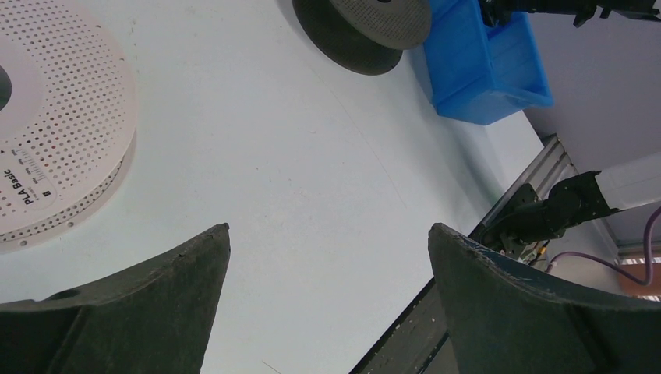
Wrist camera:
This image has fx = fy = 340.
**Do you think pixel column 567, row 200 or pixel column 272, row 301 is closer to the camera?**
pixel column 272, row 301

**Do you think pixel column 608, row 157 or pixel column 473, row 79 is closer to the camera?**
pixel column 473, row 79

**Do you think pixel column 524, row 224 or pixel column 310, row 319 is closer to the camera?**
pixel column 310, row 319

**Camera distance of pixel column 390, row 165?**
46.7cm

**Now find how far pixel column 567, row 200 is from pixel column 272, row 301.**
41.4cm

**In three-dimensional space, how far apart are pixel column 310, row 319 and pixel column 473, row 79?**
40.1cm

